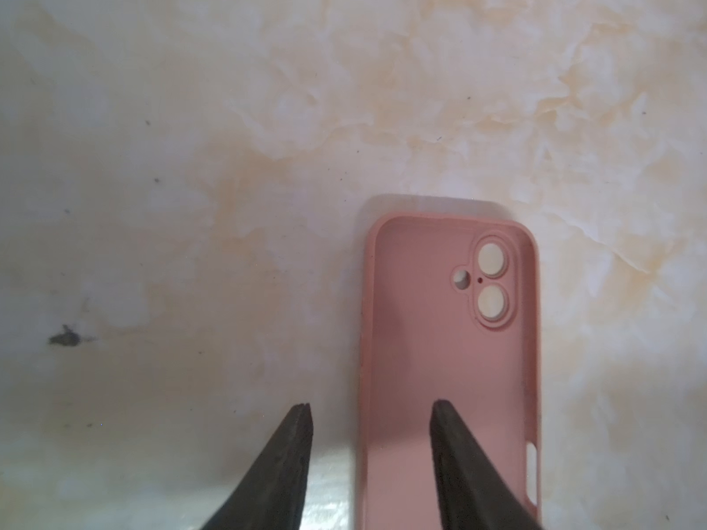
Q1. Find the real distance, not the image one, between the spot at (x=200, y=297) and the spot at (x=572, y=332). [millimeters]
A1. 164 millimeters

Q2. In this image, which is closer: the spot at (x=613, y=312) or the spot at (x=200, y=297)?
A2. the spot at (x=200, y=297)

Q3. Quick sanity check: the pink phone case at (x=449, y=367) more than 200 millimeters out from the camera?
A3. no

